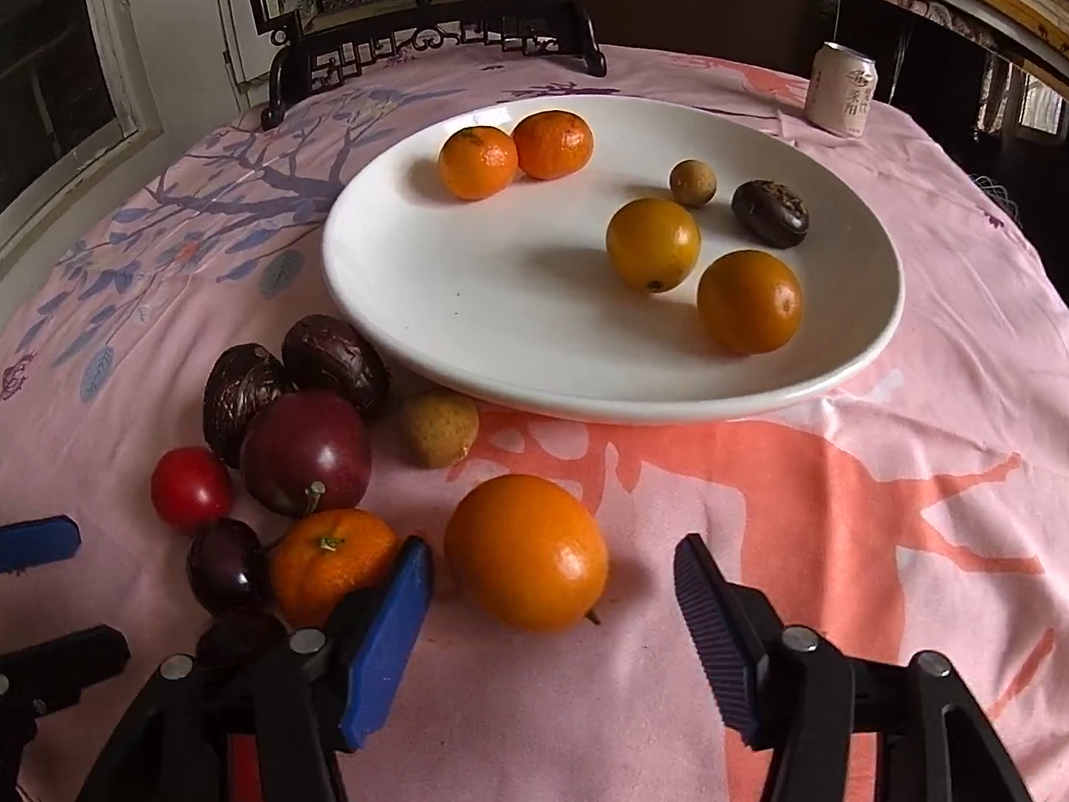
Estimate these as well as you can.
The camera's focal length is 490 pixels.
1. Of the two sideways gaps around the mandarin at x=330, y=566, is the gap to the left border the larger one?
No.
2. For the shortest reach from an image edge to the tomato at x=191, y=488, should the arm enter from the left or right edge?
Left.
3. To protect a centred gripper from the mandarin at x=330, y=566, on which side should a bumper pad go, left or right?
Left.
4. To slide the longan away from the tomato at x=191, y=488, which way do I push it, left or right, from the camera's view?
Right.
